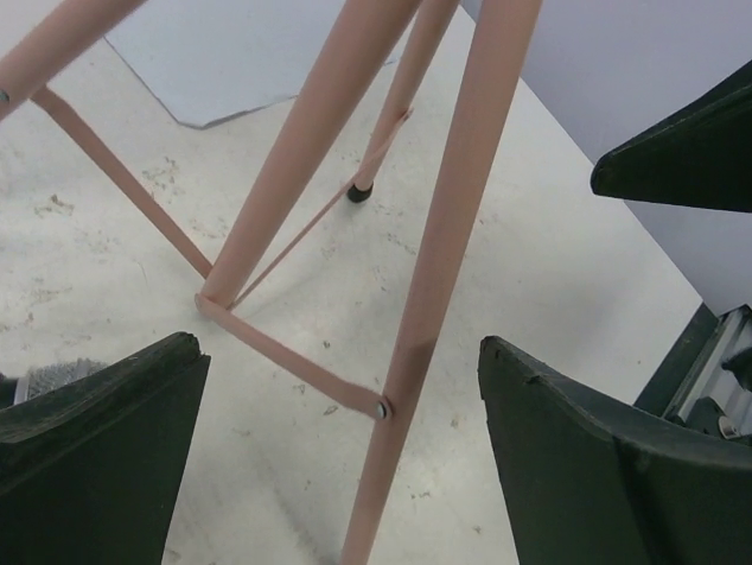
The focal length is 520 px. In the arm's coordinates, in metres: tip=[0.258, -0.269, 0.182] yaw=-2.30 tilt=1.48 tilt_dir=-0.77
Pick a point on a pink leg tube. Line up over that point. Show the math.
Pink leg tube: pixel (59, 36)
Going straight down, the gripper lands at: (202, 471)
Gap right in the image ≈ -0.100 m
Gap up in the image ≈ 0.088 m
Image right, in the arm's axes = (cos(yaw), sin(yaw)) = (cos(-2.30), sin(-2.30)) = (-0.666, -0.746)
Image up, in the arm's axes = (-sin(yaw), cos(yaw)) = (0.746, -0.666)
Move = gap right * image right + gap up * image up = -0.100 * (-0.666, -0.746) + 0.088 * (0.746, -0.666) = (0.132, 0.016) m
Goal = tip + move = (0.258, -0.269) + (0.132, 0.016) = (0.390, -0.253) m
Length of the move = sqrt(0.132^2 + 0.016^2) = 0.133 m
Lined up to begin with (within 0.02 m)? 0.133 >= 0.02, so no
